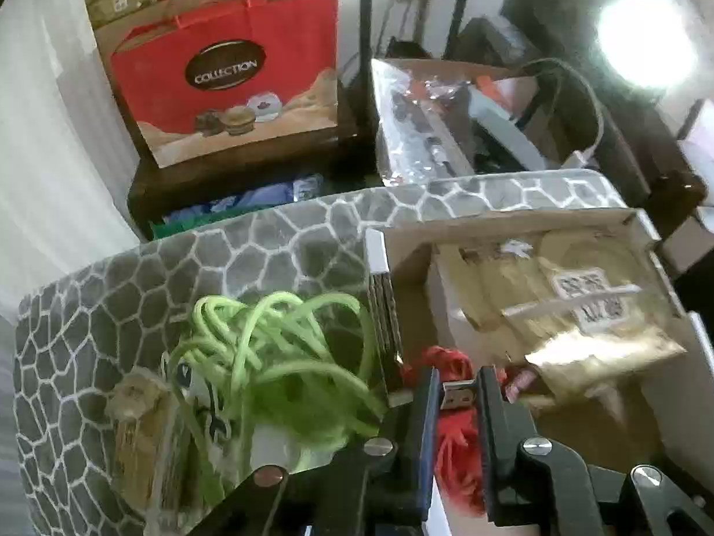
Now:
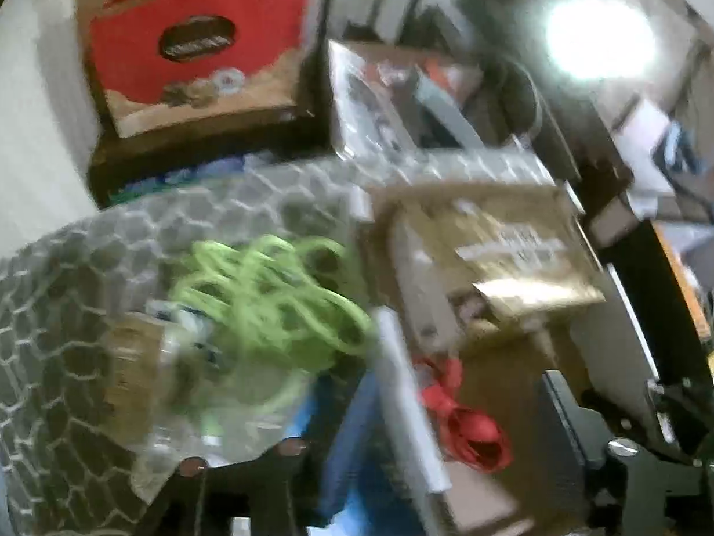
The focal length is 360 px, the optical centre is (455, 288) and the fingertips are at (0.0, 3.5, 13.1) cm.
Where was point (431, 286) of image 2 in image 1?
[471, 353]
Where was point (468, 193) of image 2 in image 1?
[520, 229]
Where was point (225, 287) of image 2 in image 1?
[221, 352]
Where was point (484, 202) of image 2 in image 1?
[540, 239]
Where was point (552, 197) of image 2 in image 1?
[623, 223]
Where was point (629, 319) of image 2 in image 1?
[711, 373]
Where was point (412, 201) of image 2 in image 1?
[449, 244]
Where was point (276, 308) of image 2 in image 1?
[280, 378]
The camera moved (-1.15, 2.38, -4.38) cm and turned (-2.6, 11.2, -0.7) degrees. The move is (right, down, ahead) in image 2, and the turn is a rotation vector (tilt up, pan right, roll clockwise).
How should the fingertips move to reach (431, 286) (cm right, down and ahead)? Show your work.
Same point in image 1: (471, 353)
Lens distortion: small
Corrected for the turn = (471, 353) rotated by (2.6, -11.2, 0.7) degrees = (400, 337)
Parallax in y = 337 - 286 = 51 px
Pixels from centre = 337 - 288 = 49 px
Depth = (focal length * move down - pixels from centre * move ahead) / parallax = (360 * 2.38 - 49 * (-4.38)) / 51 = (856.8 - (-214.62)) / 51 = 1071.42 / 51 = 21.0 cm
Right of the camera = (x - centre x) * depth / focal length = (431 - 455) * 21.0 / 360 = -1.4 cm
Down from the camera = (y - centre y) * depth / focal length = (286 - 288) * 21.0 / 360 = -0.1 cm
From the fingertips = (right, down, depth) - fingertips = (-1.4, -0.1, 21.0) - (0.0, 3.5, 13.1) = (-1.4, -3.6, 7.9) cm
If I closed now, would that point be between the fingertips? no
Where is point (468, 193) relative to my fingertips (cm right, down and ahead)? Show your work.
Same point in image 1: (520, 229)
Lens distortion: too large to triangulate
Depth by eye ~ 24.0 cm
Right of the camera ~ 0.9 cm
Down from the camera ~ -6.5 cm
From the fingertips = (right, down, depth) - fingertips = (0.9, -6.5, 24.0) - (0.0, 3.5, 13.1) = (0.9, -10.0, 10.9) cm
If I closed now, would that point be between the fingertips? no
